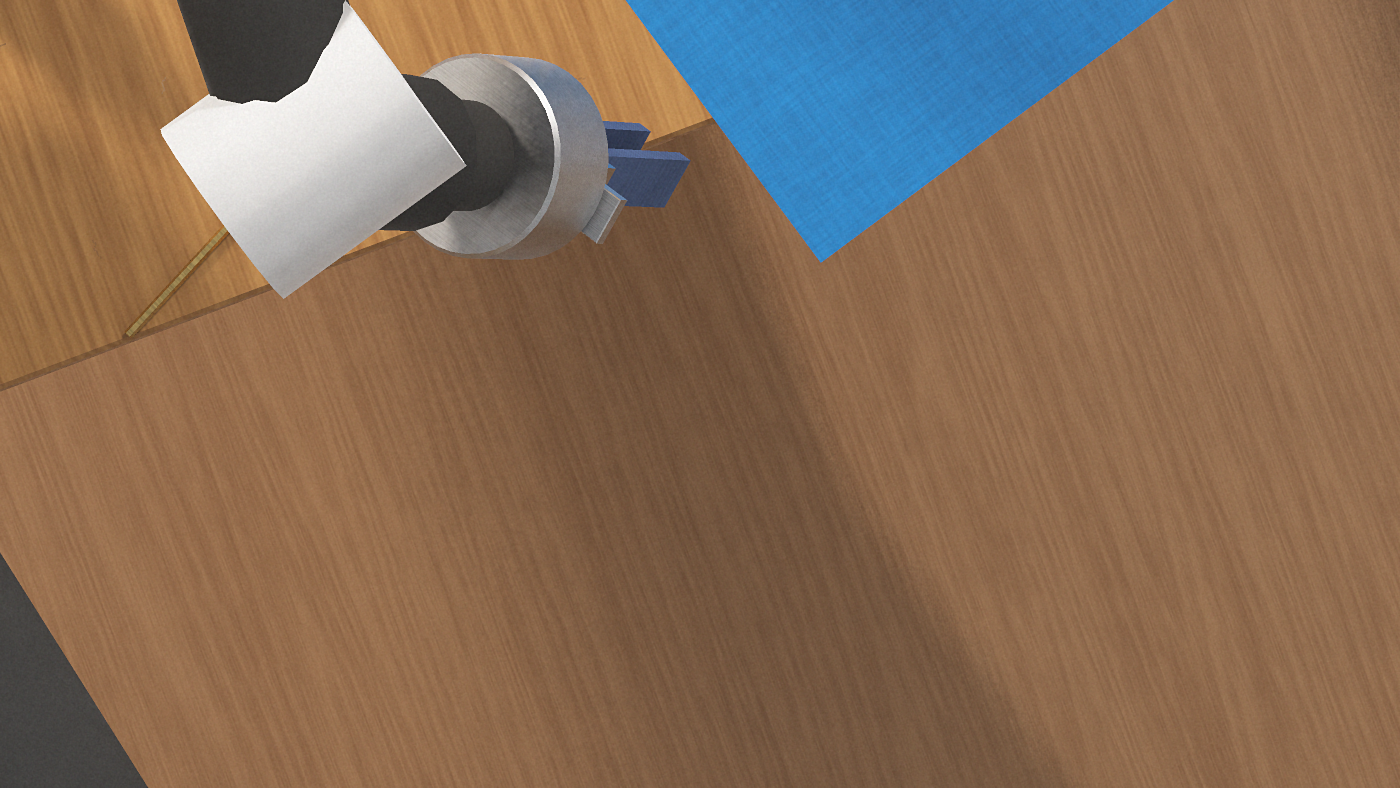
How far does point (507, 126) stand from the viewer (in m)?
2.35

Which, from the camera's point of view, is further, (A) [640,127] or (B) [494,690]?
(B) [494,690]

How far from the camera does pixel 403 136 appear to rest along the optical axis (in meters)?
2.23

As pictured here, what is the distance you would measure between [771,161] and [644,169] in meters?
0.17

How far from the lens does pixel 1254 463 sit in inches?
131.60

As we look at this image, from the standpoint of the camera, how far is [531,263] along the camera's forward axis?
3342 millimetres

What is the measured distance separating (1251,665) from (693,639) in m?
0.31

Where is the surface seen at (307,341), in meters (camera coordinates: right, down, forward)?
(-0.221, -0.030, 3.342)

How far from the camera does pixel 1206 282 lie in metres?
3.34

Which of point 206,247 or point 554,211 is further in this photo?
point 206,247

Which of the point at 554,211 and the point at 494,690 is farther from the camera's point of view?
the point at 494,690

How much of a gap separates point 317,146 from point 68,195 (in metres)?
0.41

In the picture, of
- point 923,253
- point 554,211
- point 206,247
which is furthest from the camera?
point 923,253

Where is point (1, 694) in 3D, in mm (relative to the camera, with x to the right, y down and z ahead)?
(-239, 103, 2036)

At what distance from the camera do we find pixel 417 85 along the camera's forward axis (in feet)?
7.53

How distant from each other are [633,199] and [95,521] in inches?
37.41

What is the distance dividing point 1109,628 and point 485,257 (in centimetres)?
104.8

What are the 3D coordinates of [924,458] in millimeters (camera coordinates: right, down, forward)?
(126, 36, 3343)

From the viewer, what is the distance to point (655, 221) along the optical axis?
3342mm

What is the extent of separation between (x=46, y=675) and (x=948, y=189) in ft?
4.46

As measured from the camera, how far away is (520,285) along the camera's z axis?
3.34 meters

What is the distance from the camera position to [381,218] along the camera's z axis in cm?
225.1

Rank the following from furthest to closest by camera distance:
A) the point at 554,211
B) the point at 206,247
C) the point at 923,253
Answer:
the point at 923,253, the point at 206,247, the point at 554,211
